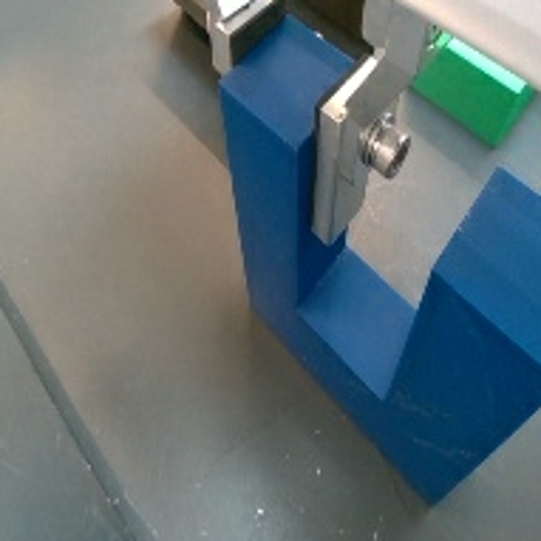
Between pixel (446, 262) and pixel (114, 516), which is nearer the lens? pixel (446, 262)
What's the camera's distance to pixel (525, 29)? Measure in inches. 2.4
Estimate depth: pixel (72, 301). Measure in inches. 8.4
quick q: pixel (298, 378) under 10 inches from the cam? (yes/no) Yes.
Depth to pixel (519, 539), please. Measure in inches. 6.5
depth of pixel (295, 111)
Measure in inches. 4.7
